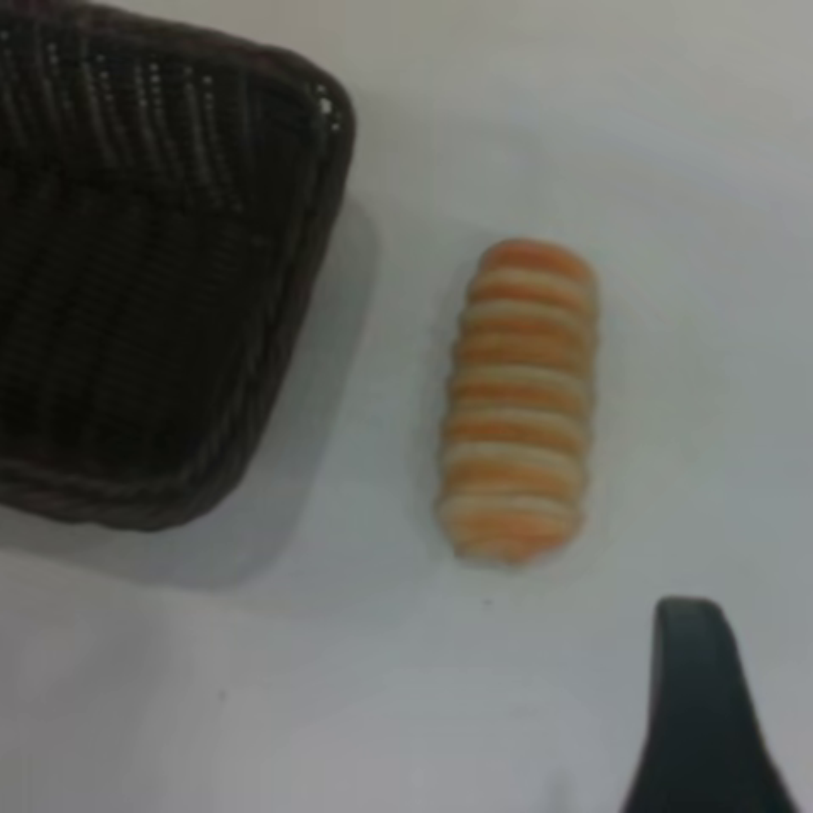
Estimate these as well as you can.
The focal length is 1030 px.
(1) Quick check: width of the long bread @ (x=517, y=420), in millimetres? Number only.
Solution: 61
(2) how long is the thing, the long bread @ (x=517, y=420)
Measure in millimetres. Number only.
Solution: 141
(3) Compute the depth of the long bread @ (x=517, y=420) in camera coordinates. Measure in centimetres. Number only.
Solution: 41.6
